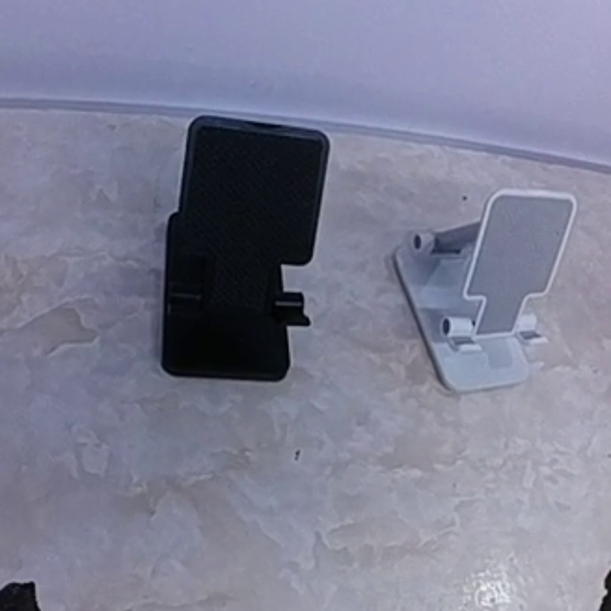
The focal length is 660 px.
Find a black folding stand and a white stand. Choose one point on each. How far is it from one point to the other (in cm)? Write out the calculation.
Black folding stand: at (241, 250), depth ≈ 31.7 cm
White stand: at (492, 287), depth ≈ 36.9 cm
Offset across the image ≈ 13.8 cm
Depth offset = 36.9 - 31.7 = 5.2 cm
Total distance = sqrt(offset across the image^2 + depth offset^2) = sqrt(13.8^2 + 5.2^2) = 14.7 cm
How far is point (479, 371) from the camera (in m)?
0.40
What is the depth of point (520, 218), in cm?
34.8
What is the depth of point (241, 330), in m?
0.37
